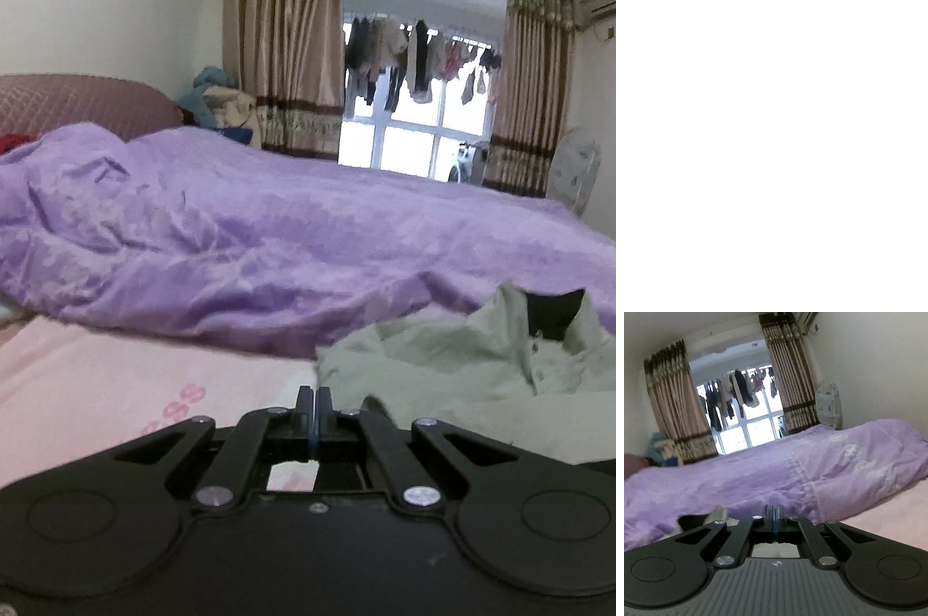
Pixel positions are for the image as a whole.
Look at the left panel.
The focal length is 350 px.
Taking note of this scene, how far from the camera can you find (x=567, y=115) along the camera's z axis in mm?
1757

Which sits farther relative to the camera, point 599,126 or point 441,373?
point 599,126

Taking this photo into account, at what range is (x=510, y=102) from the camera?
70.77 inches

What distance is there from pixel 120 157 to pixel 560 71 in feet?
9.074

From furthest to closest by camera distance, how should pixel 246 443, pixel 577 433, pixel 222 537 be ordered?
1. pixel 577 433
2. pixel 246 443
3. pixel 222 537

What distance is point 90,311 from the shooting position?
1.310ft

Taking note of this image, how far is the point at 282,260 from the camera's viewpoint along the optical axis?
18.66 inches

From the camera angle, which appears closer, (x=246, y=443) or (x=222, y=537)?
(x=222, y=537)

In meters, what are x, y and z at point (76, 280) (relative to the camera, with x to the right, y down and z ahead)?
(-0.323, -0.037, 0.416)

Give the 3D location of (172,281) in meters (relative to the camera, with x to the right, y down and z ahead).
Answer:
(-0.160, -0.030, 0.397)

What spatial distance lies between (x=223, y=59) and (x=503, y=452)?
277.2 cm

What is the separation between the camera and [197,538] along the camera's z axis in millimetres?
48

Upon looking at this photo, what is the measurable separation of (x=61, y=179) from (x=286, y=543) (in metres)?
0.735

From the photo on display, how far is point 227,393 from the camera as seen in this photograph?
1.099 feet

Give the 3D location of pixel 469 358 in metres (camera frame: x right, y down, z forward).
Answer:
(0.175, 0.055, 0.353)

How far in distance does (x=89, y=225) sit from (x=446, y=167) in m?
3.530

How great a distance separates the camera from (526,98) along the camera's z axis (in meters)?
1.756

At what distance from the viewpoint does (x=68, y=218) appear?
19.63 inches

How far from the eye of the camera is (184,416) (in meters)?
0.305

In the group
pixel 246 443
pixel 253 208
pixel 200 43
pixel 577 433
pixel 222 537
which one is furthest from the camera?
pixel 200 43

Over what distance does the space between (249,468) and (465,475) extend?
1.78 inches

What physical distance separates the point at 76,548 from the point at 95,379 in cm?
35.2

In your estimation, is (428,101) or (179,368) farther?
(428,101)
